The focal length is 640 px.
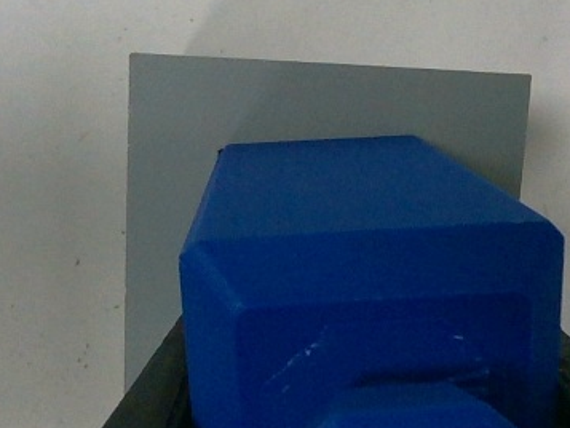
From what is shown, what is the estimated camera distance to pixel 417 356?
7.0 centimetres

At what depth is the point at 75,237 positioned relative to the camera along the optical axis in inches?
8.68

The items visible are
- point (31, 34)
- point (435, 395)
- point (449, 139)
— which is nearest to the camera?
point (435, 395)

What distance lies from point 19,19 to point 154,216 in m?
0.106

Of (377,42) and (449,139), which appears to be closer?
(449,139)

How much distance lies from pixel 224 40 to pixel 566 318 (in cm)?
16.2

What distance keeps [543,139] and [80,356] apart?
18.3cm

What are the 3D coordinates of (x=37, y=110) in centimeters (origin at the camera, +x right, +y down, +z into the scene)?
(-8.3, -3.5, 21.1)

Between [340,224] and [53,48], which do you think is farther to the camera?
[53,48]

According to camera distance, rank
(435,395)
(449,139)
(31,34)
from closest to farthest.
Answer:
(435,395) → (449,139) → (31,34)

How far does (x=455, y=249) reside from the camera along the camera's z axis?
0.073 metres

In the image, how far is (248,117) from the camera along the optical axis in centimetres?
14.1

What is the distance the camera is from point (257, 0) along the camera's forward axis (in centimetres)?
21.0

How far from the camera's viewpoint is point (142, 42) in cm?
21.0

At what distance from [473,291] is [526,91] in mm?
90

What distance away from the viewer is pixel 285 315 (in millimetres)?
69

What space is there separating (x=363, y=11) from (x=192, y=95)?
0.320ft

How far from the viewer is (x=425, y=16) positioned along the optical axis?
8.46 inches

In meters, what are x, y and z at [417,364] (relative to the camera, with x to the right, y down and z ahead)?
(0.014, 0.016, 0.070)

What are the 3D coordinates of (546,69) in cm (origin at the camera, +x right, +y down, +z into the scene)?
(9.3, -5.1, 22.2)

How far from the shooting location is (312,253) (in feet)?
0.240

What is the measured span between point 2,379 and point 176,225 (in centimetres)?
12.7

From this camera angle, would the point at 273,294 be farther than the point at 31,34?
No
